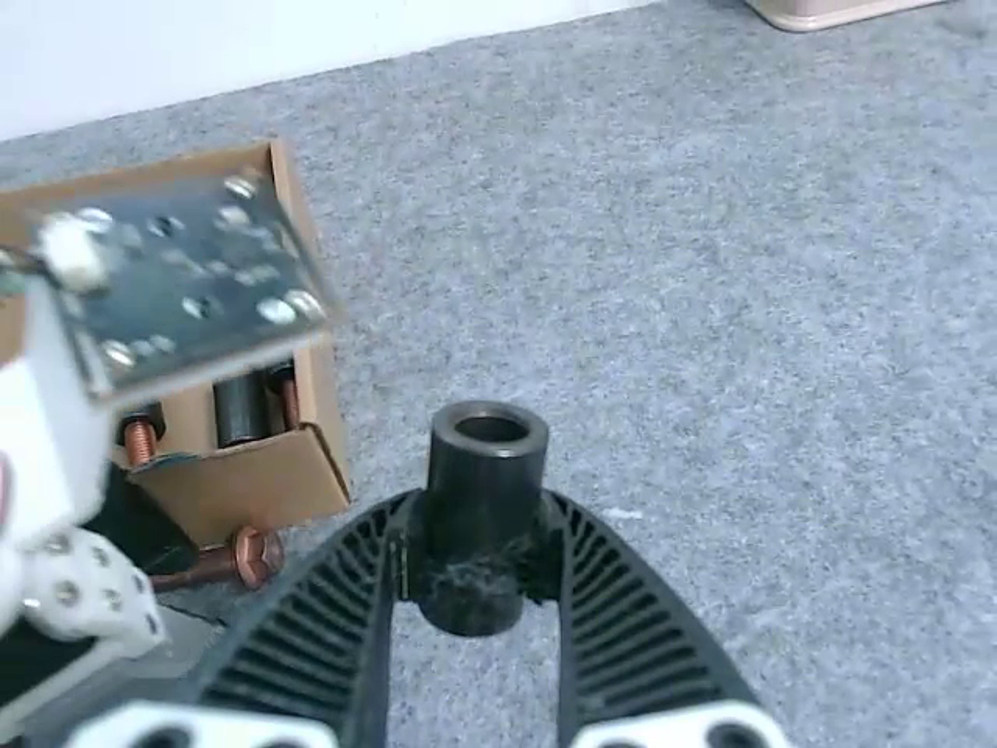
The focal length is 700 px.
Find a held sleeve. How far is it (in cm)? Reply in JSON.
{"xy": [488, 499], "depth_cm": 10.5}
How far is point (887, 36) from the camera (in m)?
0.42
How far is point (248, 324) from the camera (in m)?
0.12
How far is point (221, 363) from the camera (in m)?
0.12
